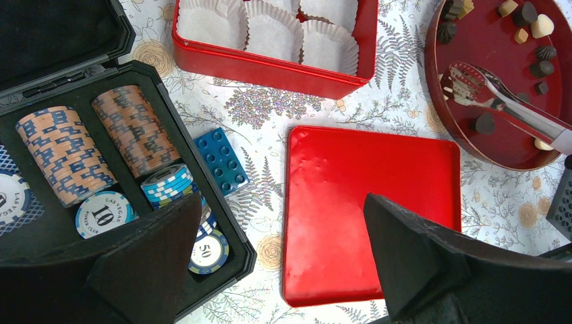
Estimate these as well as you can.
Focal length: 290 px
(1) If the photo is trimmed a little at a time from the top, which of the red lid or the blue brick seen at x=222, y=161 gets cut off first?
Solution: the blue brick
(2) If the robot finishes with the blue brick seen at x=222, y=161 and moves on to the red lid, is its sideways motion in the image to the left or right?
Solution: right
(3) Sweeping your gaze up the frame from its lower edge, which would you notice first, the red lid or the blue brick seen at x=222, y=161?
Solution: the red lid
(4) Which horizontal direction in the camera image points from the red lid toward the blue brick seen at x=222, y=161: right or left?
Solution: left
